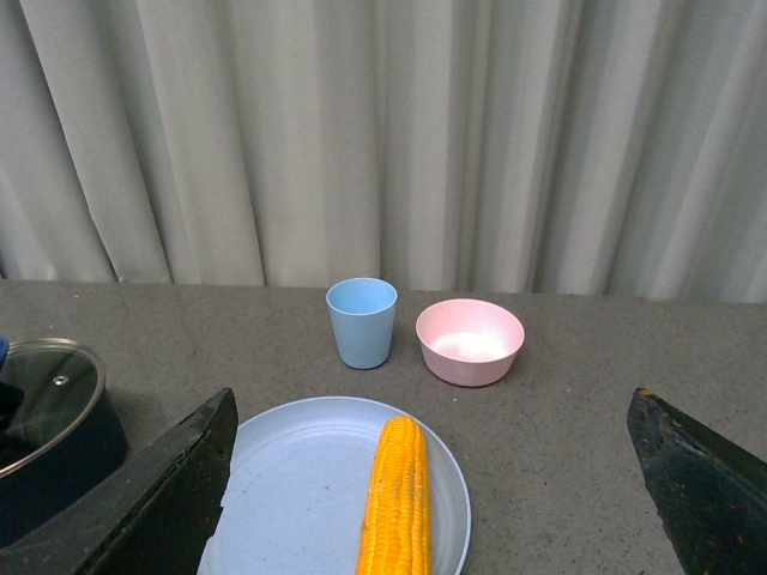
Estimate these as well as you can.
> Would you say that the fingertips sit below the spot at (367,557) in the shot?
no
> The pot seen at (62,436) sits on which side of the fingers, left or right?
left
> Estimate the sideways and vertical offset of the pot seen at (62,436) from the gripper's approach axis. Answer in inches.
9.9 to the left / 8.0 down
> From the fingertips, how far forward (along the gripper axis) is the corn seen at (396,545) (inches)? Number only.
4.4
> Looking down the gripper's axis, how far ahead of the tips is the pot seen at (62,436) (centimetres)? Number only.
17.8
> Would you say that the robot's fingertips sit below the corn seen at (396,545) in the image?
no
